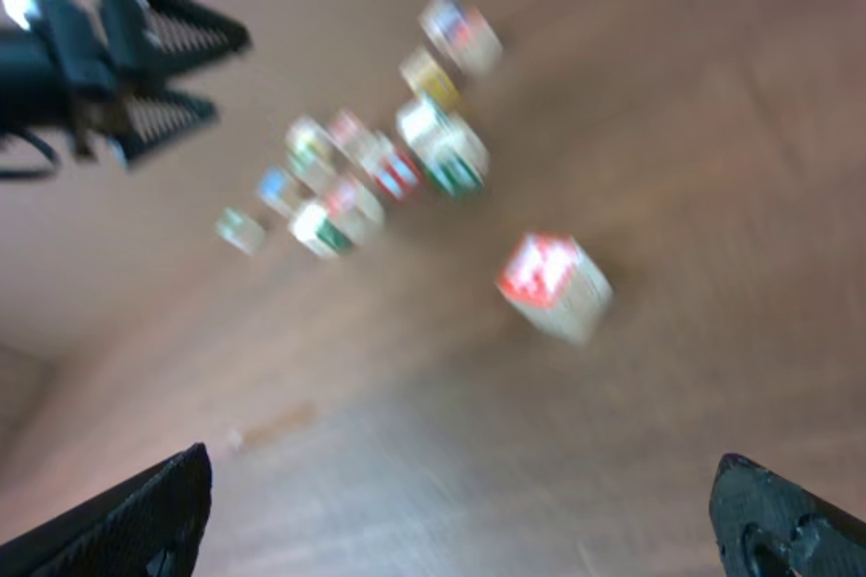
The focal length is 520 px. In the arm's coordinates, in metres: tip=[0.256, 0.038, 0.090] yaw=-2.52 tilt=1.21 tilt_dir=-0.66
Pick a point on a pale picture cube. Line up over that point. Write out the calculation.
Pale picture cube: pixel (554, 282)
Spot straight below the gripper: (665, 574)
Offset right in the image ≈ -0.011 m
Offset up in the image ≈ 0.104 m
Image right, in the arm's axes = (cos(yaw), sin(yaw)) = (cos(-2.52), sin(-2.52)) = (-0.813, -0.582)
Image up, in the arm's axes = (-sin(yaw), cos(yaw)) = (0.582, -0.813)
Move = offset right * image right + offset up * image up = -0.011 * (-0.813, -0.582) + 0.104 * (0.582, -0.813) = (0.069, -0.078) m
New position = tip + move = (0.256, 0.038) + (0.069, -0.078) = (0.325, -0.040) m
Distance to move = sqrt(0.069^2 + (-0.078)^2) = 0.104 m
Lined up before moving (within 0.02 m)? 0.104 >= 0.02, so no
